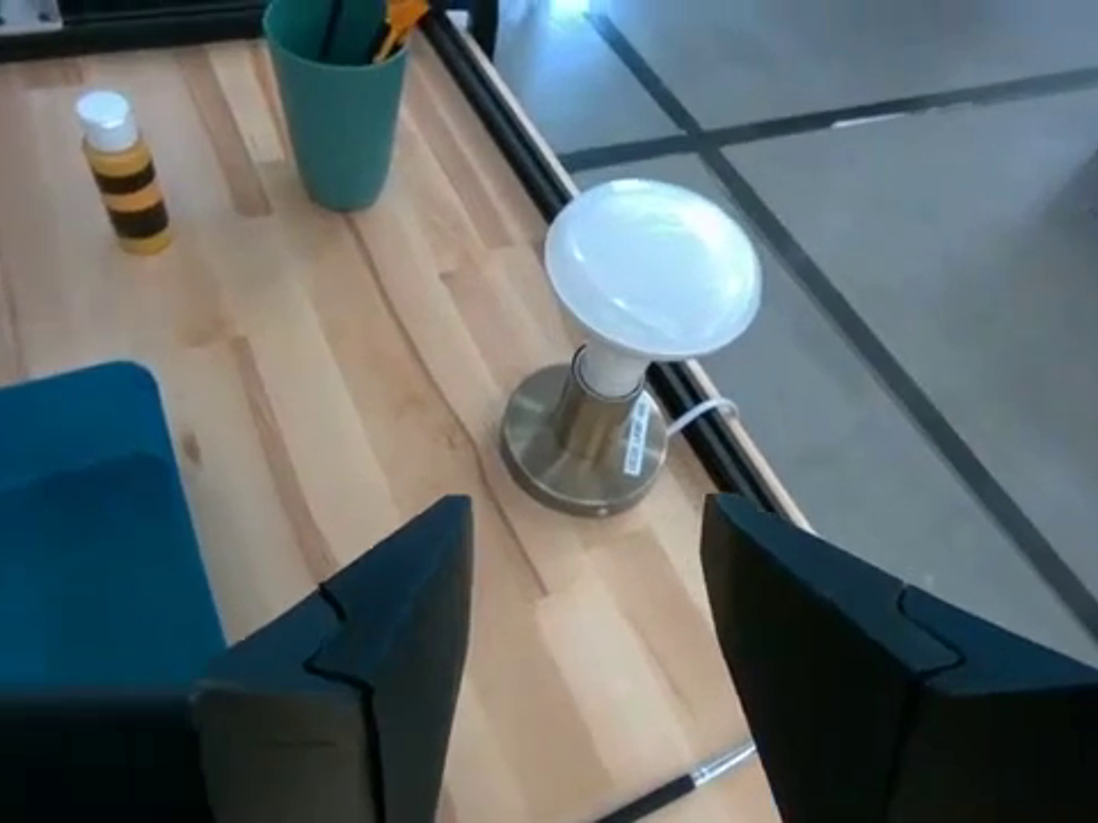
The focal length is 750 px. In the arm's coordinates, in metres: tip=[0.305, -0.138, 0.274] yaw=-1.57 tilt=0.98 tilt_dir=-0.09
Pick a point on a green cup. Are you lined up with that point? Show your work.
Green cup: at (337, 88)
Spot straight below the gripper: (471, 802)
Gap right in the picture ≈ -0.106 m
Gap up in the picture ≈ 0.351 m
Picture right, in the arm's axes = (cos(yaw), sin(yaw)) = (cos(-1.57), sin(-1.57)) = (0.001, -1.000)
Picture up, in the arm's axes = (-sin(yaw), cos(yaw)) = (1.000, 0.001)
Move = gap right × picture right + gap up × picture up = -0.106 × (0.001, -1.000) + 0.351 × (1.000, 0.001) = (0.351, 0.106) m
Goal = tip + move = (0.305, -0.138) + (0.351, 0.106) = (0.656, -0.032) m
Length of the move = √(0.351² + 0.106²) = 0.367 m
Lined up (within 0.02 m)? 0.367 ≥ 0.02, so no
